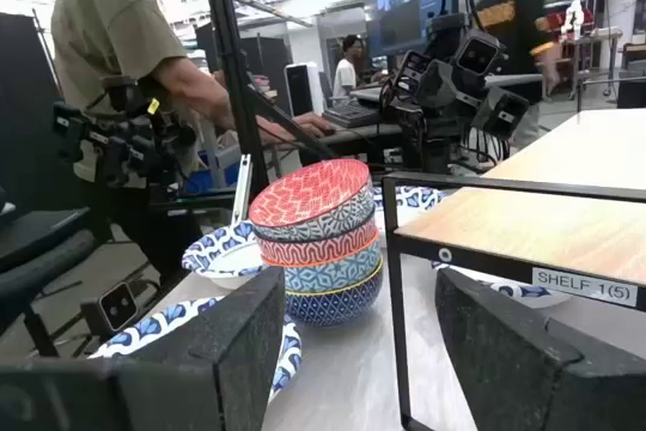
**Tell me the distance between the camera and the wide white blue-rimmed bowl at <158, 325>. Give it in centimetres. A rough figure will do.**
I'd say 41 centimeters.

**Tell me the distance between the camera and the blue-striped bowl at <320, 279>. Give it in centimetres. A rough figure will do.**
I'd say 37 centimeters.

**how much sideways and how much vertical for the gripper to target the wide white blue-rimmed bowl at <158, 325>
Give it in centimetres. A rough figure will do.**
Slide 19 centimeters left and 19 centimeters down.

**Is the gripper to the left of the blue-striped bowl at <320, 279> in the image? Write 1 for yes and 0 for no.**
0

